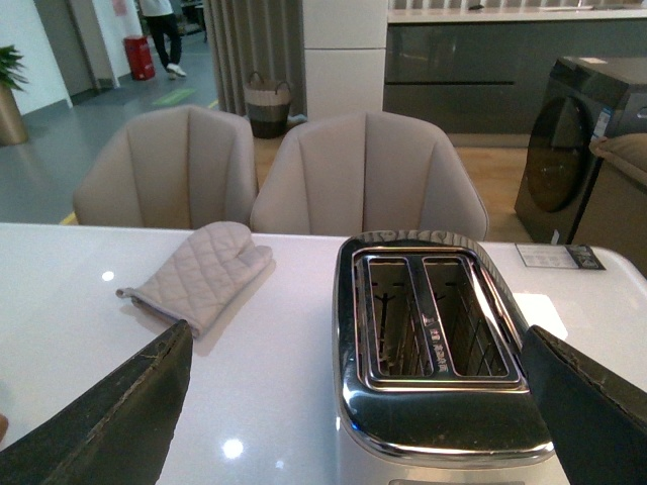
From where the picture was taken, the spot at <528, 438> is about 235 millimeters away.
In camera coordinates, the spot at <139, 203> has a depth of 1020 millimeters.
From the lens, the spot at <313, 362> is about 528 millimeters away.
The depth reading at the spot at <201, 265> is 660 millimeters.
